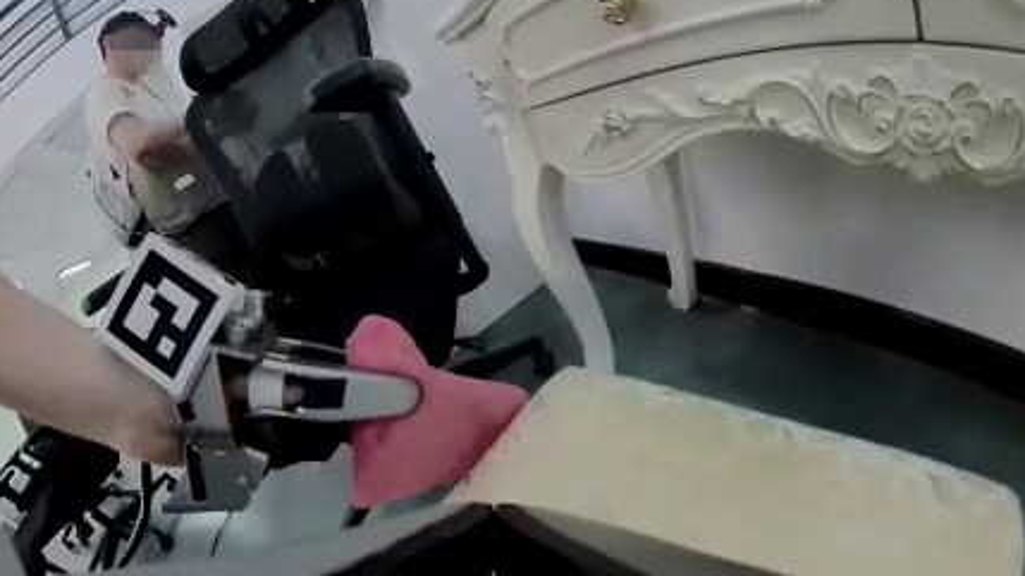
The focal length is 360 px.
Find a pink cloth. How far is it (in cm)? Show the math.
Location: (404, 457)
Edge pixels: (364, 508), (438, 371)
Size in the image = √((438 − 364)² + (508 − 371)²) = 156 px
Real size ≈ 11.0 cm
Distance from the camera = focal length × real size ÷ size in the image = 360 × 11.0 ÷ 156 = 25.4 cm
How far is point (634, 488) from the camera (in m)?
0.193
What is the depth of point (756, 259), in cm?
73.2
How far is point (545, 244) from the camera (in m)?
0.554
